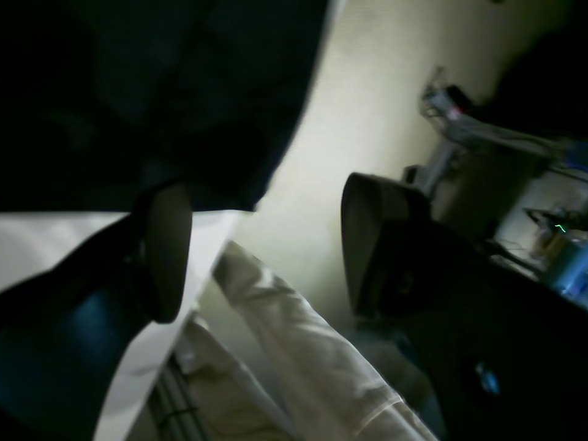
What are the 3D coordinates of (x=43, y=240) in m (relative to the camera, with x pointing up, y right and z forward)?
(-0.012, -0.152, 0.192)

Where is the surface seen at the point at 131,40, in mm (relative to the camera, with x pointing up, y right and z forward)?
(91, -82, 164)

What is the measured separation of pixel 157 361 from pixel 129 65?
0.269 meters

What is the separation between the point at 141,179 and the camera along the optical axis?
20.8 cm

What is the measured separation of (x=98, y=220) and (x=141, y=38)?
112mm

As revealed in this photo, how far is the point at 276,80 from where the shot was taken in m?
0.227

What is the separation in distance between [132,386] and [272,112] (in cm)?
29.5

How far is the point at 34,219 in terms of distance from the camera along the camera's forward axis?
182 millimetres

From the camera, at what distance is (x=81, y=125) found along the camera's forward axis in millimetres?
170

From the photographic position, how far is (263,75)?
220 millimetres

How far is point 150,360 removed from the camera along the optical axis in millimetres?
311

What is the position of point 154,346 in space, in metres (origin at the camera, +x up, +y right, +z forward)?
(-0.118, -0.132, 0.304)

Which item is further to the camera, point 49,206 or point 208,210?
point 208,210

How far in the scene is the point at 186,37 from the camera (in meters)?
0.178

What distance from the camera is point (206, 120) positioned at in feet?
0.697

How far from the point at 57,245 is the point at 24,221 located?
25 millimetres

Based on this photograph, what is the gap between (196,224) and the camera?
0.256 metres

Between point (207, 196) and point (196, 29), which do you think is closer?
point (196, 29)

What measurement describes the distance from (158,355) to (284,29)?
299 millimetres
